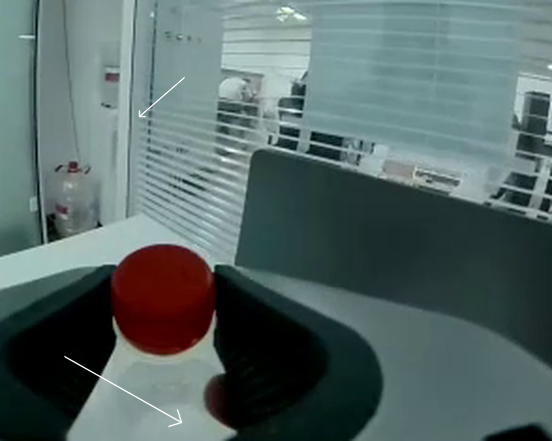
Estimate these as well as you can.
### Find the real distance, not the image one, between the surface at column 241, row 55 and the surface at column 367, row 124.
about 258 mm

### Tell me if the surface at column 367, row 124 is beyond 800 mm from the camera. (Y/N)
N

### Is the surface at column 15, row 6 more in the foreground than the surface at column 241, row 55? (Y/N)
N

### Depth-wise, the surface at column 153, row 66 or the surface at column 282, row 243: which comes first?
the surface at column 282, row 243

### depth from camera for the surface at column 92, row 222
about 1614 mm

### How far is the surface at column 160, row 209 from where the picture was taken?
about 672 mm

